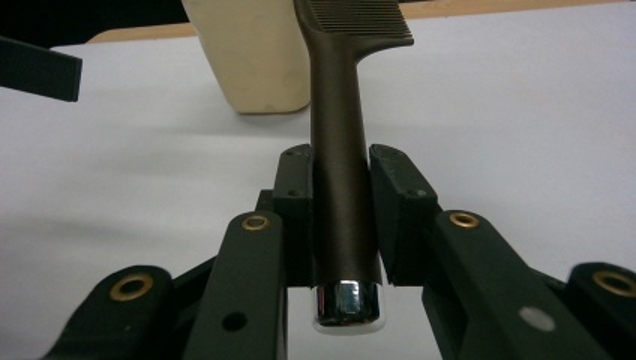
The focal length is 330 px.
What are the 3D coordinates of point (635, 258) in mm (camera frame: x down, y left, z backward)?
(40, -159, -163)

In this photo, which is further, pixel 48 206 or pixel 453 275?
pixel 48 206

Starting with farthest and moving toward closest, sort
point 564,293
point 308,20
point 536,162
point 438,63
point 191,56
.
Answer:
point 191,56
point 438,63
point 536,162
point 308,20
point 564,293

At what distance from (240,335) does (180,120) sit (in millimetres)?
314

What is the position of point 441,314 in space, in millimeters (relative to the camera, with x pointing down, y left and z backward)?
(29, -26, -69)

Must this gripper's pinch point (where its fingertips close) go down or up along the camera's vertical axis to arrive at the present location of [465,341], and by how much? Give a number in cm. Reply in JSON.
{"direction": "down", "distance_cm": 2.2}

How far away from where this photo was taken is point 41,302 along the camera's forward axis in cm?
20.8

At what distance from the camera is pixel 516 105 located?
25.5 centimetres

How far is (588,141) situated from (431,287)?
0.219m

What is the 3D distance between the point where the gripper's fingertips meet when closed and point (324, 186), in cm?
2.5

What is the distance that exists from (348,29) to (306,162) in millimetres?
67

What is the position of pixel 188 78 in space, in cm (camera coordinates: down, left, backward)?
(-11.8, 15.1, -38.1)

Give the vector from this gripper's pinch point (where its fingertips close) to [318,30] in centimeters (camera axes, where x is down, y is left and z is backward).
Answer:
(-6.3, 0.8, -1.0)

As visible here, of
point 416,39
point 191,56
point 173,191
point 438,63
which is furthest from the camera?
point 191,56

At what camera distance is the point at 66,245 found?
0.237 m

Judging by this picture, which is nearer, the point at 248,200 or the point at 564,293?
the point at 564,293

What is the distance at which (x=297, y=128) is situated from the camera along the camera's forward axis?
282 mm

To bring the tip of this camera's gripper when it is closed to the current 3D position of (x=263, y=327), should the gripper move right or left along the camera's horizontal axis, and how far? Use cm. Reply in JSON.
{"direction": "left", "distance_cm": 1.6}

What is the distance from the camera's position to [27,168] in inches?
12.26

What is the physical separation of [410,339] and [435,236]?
0.111 m

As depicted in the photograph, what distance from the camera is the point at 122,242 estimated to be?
0.230 metres

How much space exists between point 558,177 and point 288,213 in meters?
0.204

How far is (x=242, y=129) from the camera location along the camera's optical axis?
0.965ft

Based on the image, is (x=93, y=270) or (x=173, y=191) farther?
(x=173, y=191)

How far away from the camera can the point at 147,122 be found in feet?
1.085

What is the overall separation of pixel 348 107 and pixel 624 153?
0.215 m

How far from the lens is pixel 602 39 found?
292 millimetres
